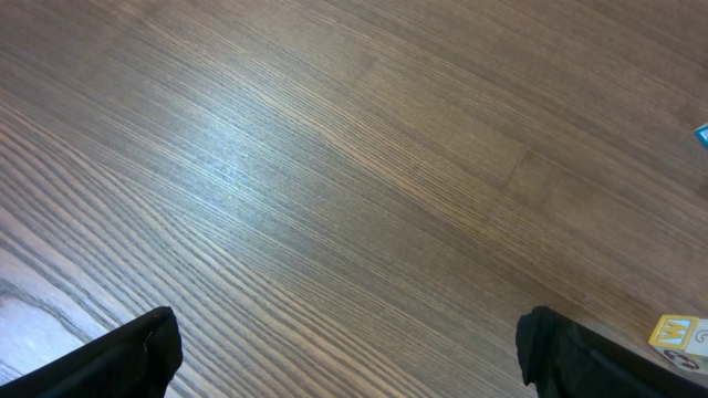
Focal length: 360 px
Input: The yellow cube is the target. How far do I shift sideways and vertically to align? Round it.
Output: 25cm right and 14cm down
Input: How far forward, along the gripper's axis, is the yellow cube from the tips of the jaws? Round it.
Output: roughly 13cm
